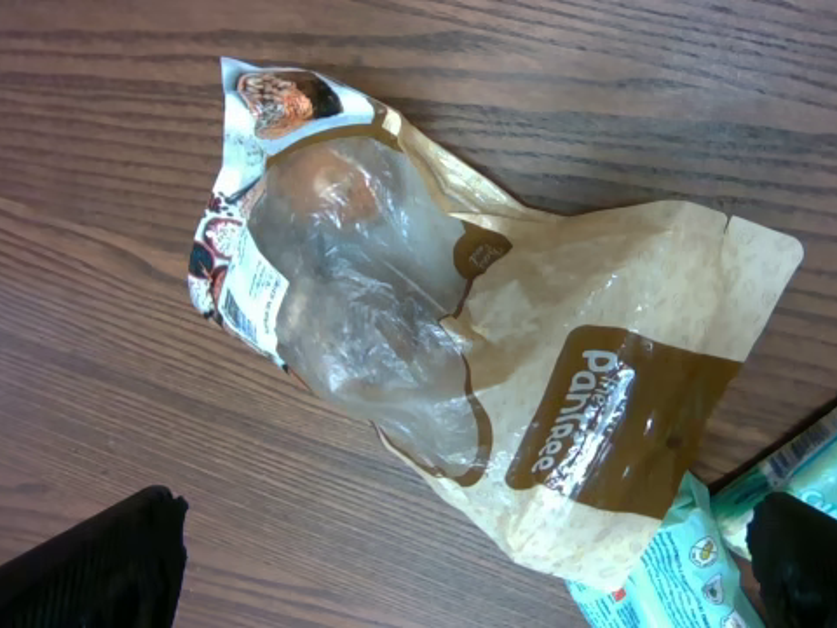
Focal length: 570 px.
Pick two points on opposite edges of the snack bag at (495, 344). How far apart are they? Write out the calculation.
Physical span ≈ 21.1 cm
Endpoints: (196, 243), (704, 416)
Span in pixels = √((704 − 196)² + (416 − 243)²) = 537 px
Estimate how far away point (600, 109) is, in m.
0.206
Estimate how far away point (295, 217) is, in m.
0.195
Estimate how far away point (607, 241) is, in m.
0.174
